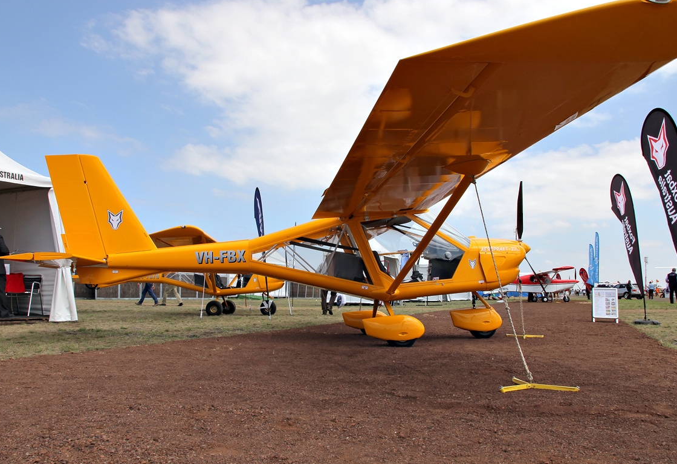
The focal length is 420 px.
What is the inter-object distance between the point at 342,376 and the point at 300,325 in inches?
237

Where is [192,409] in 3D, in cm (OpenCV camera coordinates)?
(-112, 137, 324)

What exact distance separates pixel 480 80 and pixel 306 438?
2.83 m

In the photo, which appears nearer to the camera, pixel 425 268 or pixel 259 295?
pixel 425 268

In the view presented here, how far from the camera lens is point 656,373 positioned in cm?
437

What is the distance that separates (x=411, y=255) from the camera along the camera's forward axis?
6683 millimetres

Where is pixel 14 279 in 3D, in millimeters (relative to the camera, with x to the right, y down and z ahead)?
(-8111, 1191, 10603)

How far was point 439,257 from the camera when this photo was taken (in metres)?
7.37

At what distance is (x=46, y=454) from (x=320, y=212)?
18.0 ft

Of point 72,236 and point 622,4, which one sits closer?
point 622,4

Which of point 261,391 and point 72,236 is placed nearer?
point 261,391

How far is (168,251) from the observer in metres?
7.39

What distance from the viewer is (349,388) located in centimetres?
396

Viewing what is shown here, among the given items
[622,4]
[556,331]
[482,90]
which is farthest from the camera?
[556,331]

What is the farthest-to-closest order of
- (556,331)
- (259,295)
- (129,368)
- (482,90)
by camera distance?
(259,295)
(556,331)
(129,368)
(482,90)

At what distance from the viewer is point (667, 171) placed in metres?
6.43

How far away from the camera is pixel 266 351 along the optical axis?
6.18 metres

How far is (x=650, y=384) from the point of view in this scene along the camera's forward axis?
3.87 metres

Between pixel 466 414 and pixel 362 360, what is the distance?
2.50 m

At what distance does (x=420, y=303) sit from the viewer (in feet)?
81.1

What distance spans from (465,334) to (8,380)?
7293 millimetres

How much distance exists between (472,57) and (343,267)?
507 cm

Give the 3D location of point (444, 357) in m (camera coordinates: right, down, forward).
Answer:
(1.43, 1.69, 5.62)
